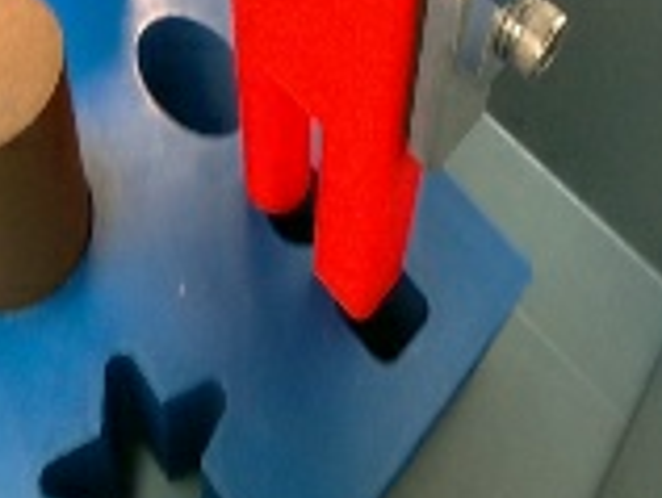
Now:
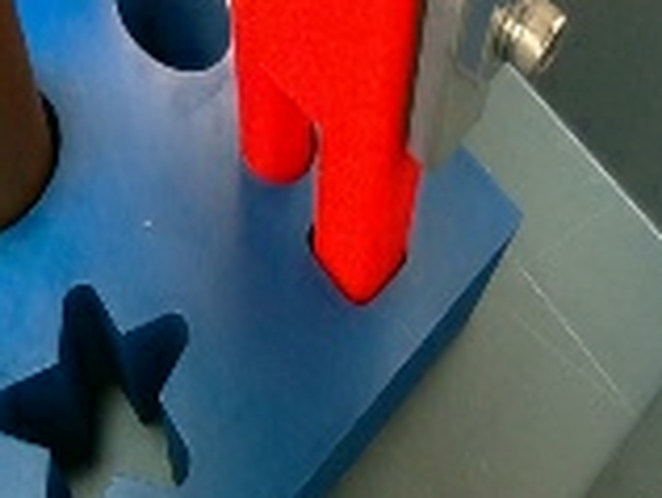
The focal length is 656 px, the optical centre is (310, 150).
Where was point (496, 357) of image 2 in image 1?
[495, 390]
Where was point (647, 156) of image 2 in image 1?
[608, 174]
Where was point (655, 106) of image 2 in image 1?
[612, 128]
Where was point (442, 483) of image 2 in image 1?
out of view
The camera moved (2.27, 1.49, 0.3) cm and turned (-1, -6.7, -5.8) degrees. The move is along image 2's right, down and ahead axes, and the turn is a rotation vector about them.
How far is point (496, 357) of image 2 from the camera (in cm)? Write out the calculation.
Same point in image 1: (495, 390)
Lens distortion: small, but non-square pixels can throw off triangulation
Depth ≈ 22.2 cm
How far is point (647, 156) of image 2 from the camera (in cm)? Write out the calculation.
Same point in image 1: (608, 174)
Lens distortion: small
Without the rotation = (608, 174) rotated by (1, 6.7, 5.8) degrees = (702, 200)
Disparity in x = 702 - 647 = 55 px
Pixels from centre = 702 - 310 = 392 px
Depth = (focal length · move right - pixels from centre · move ahead) / disparity = (656 · 2.27 - 392 · 0.3) / 55 = (1489.12 - 117.6) / 55 = 1371.52 / 55 = 24.9 cm
